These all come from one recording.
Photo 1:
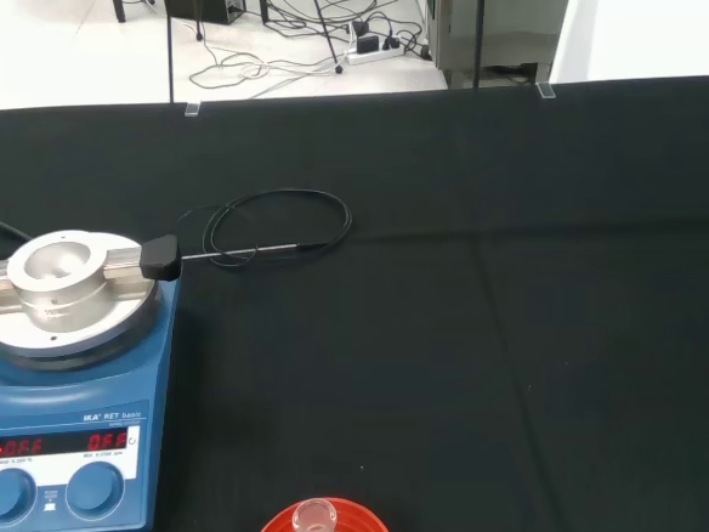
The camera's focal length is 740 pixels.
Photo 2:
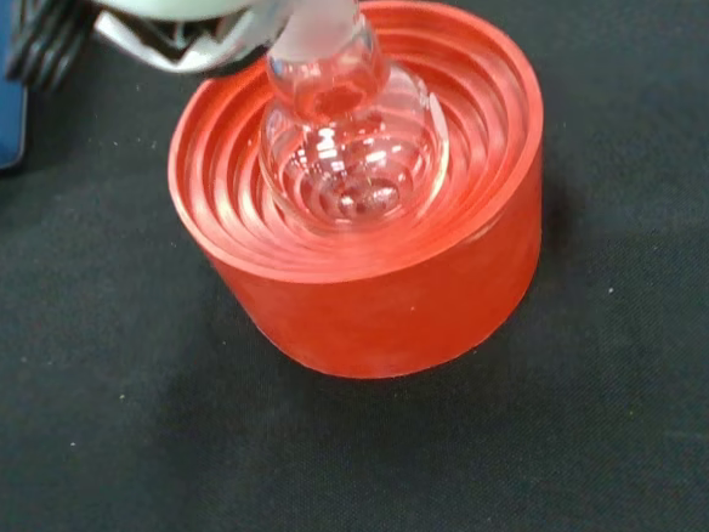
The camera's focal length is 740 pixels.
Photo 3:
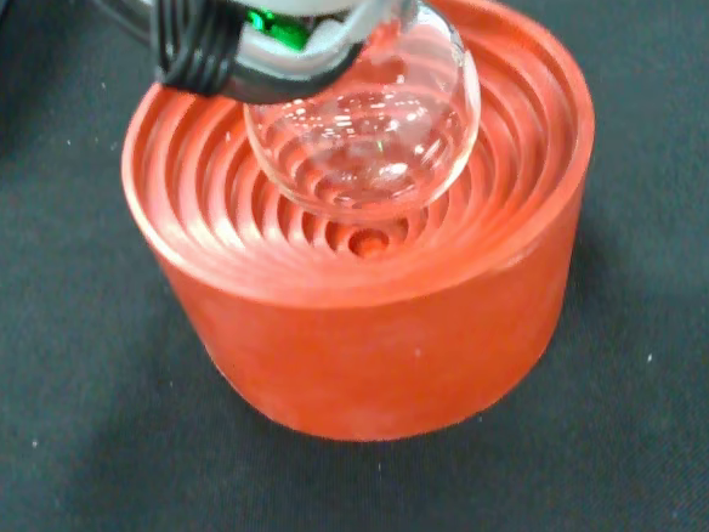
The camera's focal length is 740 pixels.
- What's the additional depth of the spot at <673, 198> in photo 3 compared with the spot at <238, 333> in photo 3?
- 54 mm
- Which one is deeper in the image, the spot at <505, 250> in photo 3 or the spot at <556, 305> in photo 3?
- the spot at <556, 305> in photo 3
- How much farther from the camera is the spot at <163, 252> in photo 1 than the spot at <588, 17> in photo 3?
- 365 mm
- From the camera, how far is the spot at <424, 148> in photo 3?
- 146 mm
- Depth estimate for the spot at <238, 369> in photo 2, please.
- 209 mm
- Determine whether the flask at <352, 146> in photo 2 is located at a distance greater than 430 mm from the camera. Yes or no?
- no
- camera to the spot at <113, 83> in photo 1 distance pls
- 2631 mm
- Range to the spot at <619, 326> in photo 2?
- 194 mm
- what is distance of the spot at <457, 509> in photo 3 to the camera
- 149 mm
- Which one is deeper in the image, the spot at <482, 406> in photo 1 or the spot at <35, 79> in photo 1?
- the spot at <35, 79> in photo 1
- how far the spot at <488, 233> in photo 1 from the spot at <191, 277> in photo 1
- 317 mm
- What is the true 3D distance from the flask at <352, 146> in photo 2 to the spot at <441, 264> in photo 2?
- 40 mm
